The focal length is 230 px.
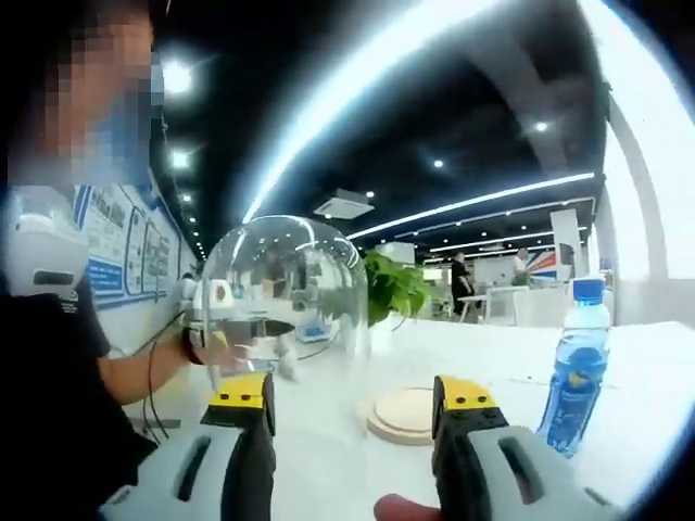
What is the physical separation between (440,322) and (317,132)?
8.602 feet

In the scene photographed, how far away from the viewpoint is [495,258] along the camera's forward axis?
4667 millimetres

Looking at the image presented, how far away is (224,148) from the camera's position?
2.551 meters

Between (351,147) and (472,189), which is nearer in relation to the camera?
(351,147)

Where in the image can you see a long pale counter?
(652, 402)

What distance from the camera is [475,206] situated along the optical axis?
413.0 centimetres

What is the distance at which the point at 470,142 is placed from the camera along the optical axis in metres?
2.531

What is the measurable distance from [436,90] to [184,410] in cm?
286.4

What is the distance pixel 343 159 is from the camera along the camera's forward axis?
310.7 centimetres

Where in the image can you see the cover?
[285, 309]

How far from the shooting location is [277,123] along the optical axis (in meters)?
2.291

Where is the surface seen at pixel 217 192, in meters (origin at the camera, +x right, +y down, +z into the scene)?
(-2.649, -1.423, 3.618)

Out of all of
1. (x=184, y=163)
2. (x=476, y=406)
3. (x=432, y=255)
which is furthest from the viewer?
(x=432, y=255)

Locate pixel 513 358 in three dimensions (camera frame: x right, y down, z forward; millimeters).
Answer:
(442, 259, 503)

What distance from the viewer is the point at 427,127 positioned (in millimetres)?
2400

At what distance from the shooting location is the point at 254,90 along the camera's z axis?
5.646ft

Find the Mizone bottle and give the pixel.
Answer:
(573, 368)

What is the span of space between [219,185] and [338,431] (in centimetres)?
433.0

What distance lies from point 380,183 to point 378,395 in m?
3.781

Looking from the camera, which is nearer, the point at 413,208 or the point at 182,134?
the point at 182,134
